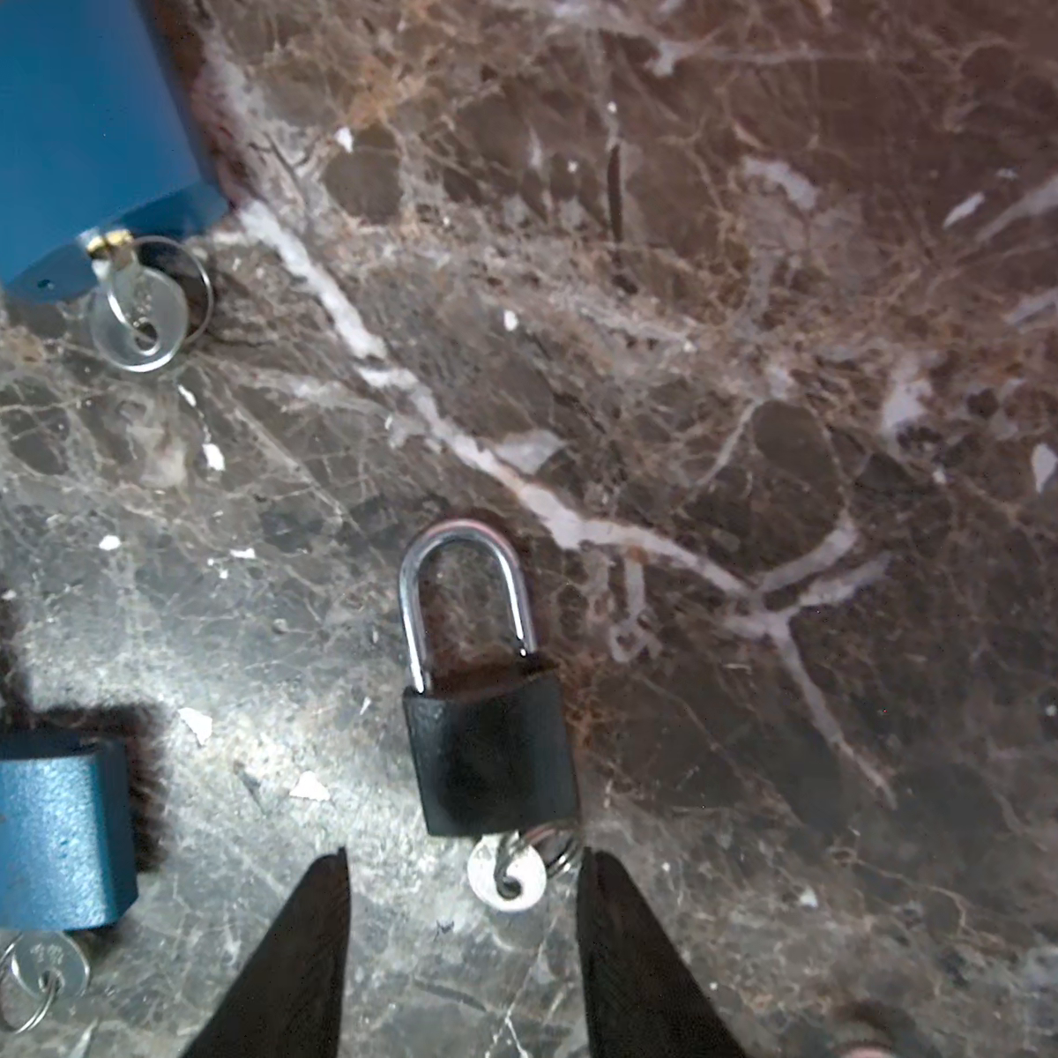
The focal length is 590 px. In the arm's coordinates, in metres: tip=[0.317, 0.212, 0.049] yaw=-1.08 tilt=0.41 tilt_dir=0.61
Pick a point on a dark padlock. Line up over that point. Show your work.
Dark padlock: at (492, 743)
Going straight down, the gripper lands at: (457, 811)
Gap right in the picture ≈ 0.007 m
Gap up in the picture ≈ 0.013 m
Picture right, in the arm's axes = (cos(yaw), sin(yaw)) = (cos(-1.08), sin(-1.08)) = (0.471, -0.882)
Picture up, in the arm's axes = (-sin(yaw), cos(yaw)) = (0.882, 0.471)
Move = gap right × picture right + gap up × picture up = 0.007 × (0.471, -0.882) + 0.013 × (0.882, 0.471) = (0.015, 0.000) m
New position = tip + move = (0.317, 0.212) + (0.015, 0.000) = (0.332, 0.212) m
Distance to move = √(0.015² + 0.000²) = 0.015 m
Lined up already (within 0.02 m)? 0.015 < 0.02, so yes
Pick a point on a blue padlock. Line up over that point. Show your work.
Blue padlock: at (50, 90)
Going straight down, the gripper lands at: (457, 811)
Gap right in the picture ≈ -0.069 m
Gap up in the picture ≈ 0.124 m
Picture right, in the arm's axes = (cos(yaw), sin(yaw)) = (cos(-1.08), sin(-1.08)) = (0.471, -0.882)
Picture up, in the arm's axes = (-sin(yaw), cos(yaw)) = (0.882, 0.471)
Move = gap right × picture right + gap up × picture up = -0.069 × (0.471, -0.882) + 0.124 × (0.882, 0.471) = (0.077, 0.119) m
New position = tip + move = (0.317, 0.212) + (0.077, 0.119) = (0.394, 0.331) m
Distance to move = √(0.077² + 0.119²) = 0.142 m
Lined up already (within 0.02 m)? 0.142 ≥ 0.02, so no
